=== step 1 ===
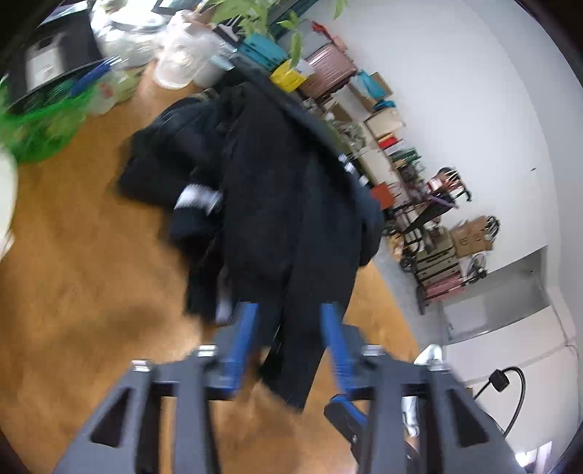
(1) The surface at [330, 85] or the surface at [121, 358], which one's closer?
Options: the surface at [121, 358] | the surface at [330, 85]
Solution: the surface at [121, 358]
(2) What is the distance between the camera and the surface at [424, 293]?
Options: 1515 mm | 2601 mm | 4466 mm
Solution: 2601 mm
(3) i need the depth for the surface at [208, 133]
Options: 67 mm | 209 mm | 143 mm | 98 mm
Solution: 209 mm
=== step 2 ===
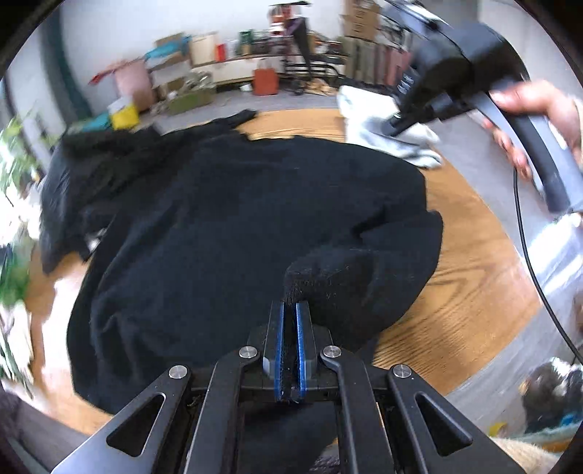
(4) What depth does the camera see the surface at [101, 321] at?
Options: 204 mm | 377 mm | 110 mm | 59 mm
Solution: 204 mm
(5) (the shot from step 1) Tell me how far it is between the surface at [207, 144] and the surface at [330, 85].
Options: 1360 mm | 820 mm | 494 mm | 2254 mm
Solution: 2254 mm
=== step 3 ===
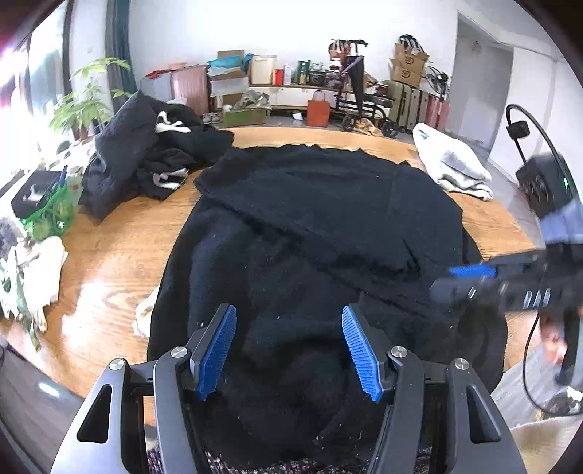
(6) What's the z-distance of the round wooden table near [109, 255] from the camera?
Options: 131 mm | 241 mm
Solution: 241 mm
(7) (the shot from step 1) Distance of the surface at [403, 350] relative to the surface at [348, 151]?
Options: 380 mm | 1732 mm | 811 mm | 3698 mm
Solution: 1732 mm
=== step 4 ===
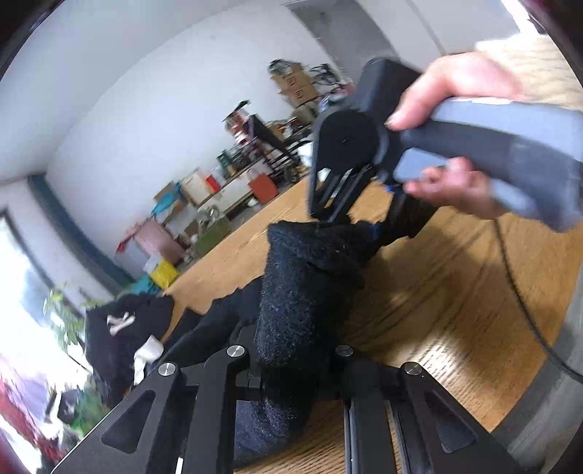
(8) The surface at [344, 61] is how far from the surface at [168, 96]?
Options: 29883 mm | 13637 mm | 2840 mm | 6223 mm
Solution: 2840 mm
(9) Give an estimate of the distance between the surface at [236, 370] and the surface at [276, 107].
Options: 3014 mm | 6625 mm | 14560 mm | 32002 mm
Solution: 3014 mm
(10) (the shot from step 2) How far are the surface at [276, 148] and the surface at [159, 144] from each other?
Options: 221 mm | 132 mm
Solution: 221 mm
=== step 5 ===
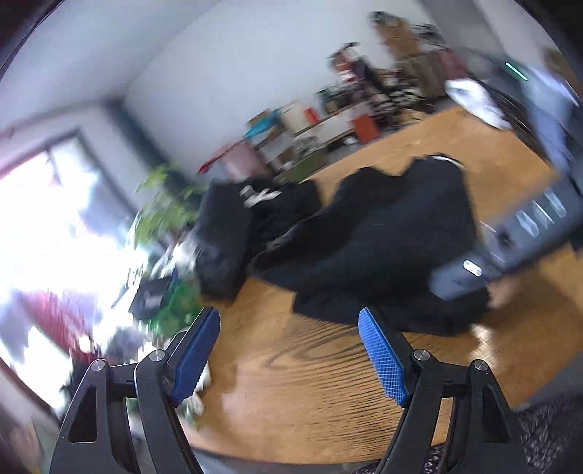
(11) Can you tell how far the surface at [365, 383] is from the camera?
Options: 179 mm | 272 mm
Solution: 179 mm
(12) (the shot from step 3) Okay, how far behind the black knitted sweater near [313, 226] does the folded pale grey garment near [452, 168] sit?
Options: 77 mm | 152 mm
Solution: 152 mm
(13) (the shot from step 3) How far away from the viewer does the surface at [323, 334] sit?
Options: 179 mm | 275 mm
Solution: 179 mm
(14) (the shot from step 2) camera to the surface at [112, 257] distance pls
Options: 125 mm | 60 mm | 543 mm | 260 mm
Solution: 260 mm
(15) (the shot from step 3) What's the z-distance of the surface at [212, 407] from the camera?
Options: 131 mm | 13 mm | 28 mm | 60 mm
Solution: 131 mm
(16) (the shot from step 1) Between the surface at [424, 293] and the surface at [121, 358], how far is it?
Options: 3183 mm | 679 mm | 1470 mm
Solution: 3183 mm
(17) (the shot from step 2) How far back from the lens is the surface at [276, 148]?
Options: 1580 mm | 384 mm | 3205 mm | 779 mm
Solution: 384 mm
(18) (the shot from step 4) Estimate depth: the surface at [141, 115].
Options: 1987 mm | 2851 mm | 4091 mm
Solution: 1987 mm
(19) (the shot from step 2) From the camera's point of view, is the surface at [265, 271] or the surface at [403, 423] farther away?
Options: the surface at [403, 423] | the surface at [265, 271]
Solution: the surface at [265, 271]
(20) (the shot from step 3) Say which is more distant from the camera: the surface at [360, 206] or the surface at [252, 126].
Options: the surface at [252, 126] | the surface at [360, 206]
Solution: the surface at [252, 126]
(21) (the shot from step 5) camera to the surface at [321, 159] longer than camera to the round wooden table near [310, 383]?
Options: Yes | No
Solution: Yes
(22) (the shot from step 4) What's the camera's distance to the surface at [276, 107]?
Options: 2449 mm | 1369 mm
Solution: 2449 mm
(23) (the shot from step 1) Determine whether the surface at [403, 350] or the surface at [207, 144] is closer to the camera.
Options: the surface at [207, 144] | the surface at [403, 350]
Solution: the surface at [207, 144]
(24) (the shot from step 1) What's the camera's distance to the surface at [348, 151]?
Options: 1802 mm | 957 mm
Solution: 1802 mm
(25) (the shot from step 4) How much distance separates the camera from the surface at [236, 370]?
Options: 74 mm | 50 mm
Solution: 74 mm
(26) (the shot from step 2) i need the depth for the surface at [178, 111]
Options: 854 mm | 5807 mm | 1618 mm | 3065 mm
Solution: 1618 mm
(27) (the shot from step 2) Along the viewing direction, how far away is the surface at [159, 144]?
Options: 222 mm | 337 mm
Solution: 337 mm
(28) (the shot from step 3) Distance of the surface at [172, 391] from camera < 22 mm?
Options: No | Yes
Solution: No
